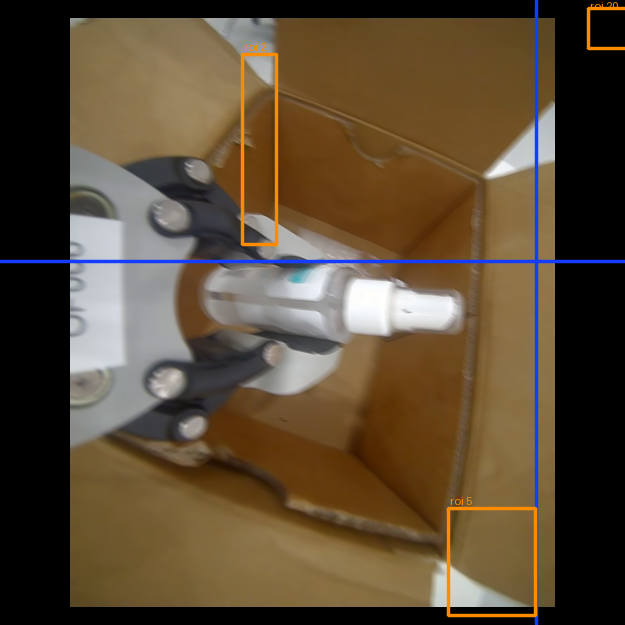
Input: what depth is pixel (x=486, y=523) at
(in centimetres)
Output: 9.9cm
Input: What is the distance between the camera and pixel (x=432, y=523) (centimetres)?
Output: 11.7cm
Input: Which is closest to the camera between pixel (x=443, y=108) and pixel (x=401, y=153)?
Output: Pixel (x=443, y=108)
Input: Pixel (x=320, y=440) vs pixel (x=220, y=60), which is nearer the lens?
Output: Pixel (x=220, y=60)
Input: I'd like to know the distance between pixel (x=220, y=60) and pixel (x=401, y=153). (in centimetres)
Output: 17.9cm
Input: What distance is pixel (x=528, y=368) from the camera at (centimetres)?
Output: 12.2cm
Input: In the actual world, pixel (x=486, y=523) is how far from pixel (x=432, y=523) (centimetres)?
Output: 3.1cm
